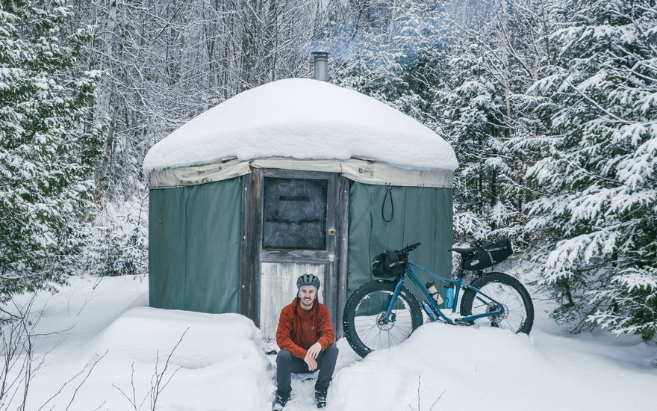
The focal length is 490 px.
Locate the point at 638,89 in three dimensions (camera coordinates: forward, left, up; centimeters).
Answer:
(415, -261, 98)

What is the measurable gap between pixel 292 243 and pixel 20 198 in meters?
2.87

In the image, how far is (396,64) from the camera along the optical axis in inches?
424

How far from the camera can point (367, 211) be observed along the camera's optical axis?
4.64 metres

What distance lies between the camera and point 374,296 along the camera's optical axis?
161 inches

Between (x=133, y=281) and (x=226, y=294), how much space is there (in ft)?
17.1

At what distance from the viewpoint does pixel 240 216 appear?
15.0 ft

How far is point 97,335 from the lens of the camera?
4.15 m

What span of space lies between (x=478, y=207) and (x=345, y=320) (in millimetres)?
5903

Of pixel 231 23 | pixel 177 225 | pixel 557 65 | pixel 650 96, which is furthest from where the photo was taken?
pixel 231 23

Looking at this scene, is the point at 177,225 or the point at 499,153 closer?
the point at 177,225

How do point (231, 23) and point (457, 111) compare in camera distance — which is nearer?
point (457, 111)

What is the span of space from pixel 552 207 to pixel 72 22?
9.77 meters

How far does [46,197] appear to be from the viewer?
560 cm

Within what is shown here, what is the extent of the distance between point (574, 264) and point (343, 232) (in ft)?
7.18

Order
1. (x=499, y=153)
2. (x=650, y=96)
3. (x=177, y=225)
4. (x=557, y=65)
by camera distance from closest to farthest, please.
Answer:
(x=650, y=96), (x=177, y=225), (x=557, y=65), (x=499, y=153)

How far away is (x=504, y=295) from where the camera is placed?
4.16 meters

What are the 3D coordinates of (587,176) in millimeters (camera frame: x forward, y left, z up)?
(4578, -2411, 267)

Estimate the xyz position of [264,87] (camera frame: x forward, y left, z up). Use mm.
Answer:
(5594, 725, 1335)

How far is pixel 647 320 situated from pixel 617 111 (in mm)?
1977

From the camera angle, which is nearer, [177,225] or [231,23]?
[177,225]

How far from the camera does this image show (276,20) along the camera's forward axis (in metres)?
11.7

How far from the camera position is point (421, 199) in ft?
16.3
